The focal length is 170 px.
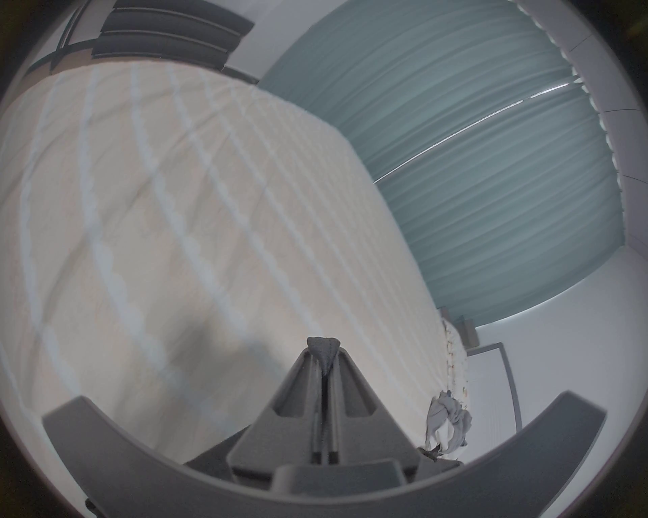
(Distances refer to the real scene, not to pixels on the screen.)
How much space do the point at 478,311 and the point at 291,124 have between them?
2043mm

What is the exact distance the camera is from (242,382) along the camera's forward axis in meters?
0.136

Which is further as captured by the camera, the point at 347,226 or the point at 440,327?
the point at 440,327

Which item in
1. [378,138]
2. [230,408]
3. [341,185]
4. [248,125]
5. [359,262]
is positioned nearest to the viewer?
[230,408]

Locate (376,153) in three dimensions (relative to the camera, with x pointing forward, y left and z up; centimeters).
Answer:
(118.3, -40.1, 81.1)

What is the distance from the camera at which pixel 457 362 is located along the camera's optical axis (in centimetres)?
88.5

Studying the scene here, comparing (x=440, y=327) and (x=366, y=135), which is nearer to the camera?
(x=440, y=327)

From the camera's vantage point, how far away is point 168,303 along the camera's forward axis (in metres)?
0.115

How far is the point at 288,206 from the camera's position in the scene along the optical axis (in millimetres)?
287

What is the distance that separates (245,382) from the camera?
13.8 centimetres

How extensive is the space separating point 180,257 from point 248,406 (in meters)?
0.156

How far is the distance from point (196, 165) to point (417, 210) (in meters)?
1.391

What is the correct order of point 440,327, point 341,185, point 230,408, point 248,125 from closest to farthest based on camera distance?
point 230,408
point 248,125
point 341,185
point 440,327

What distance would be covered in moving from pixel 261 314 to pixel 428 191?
1396 mm

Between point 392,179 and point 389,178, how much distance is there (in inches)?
0.87

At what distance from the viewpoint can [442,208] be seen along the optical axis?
113.4 cm

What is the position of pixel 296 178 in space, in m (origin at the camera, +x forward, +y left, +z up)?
(0.342, 0.057, 0.169)

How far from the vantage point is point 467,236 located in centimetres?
112.3

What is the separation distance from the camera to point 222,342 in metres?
0.139

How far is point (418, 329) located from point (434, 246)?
927 millimetres

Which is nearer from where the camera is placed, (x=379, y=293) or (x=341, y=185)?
(x=379, y=293)

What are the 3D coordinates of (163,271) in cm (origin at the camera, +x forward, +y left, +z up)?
(12.0, 14.1, -1.1)

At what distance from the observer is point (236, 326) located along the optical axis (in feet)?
0.511
